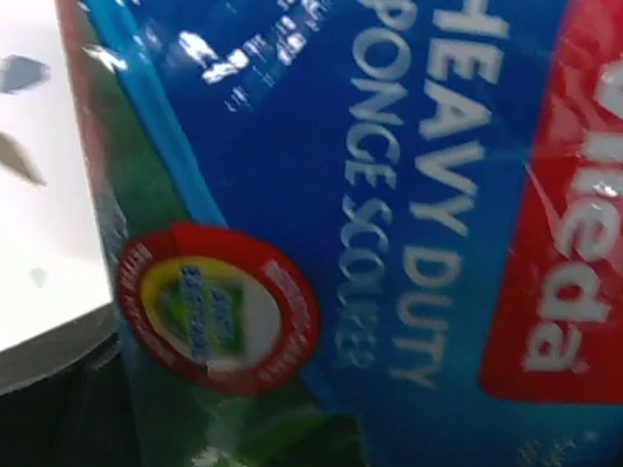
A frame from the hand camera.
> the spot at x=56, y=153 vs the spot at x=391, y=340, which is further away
The spot at x=56, y=153.
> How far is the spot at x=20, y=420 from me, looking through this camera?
About 7.1 centimetres.
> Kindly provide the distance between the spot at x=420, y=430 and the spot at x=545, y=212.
About 3.3 centimetres.
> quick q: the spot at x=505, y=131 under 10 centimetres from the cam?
Yes.
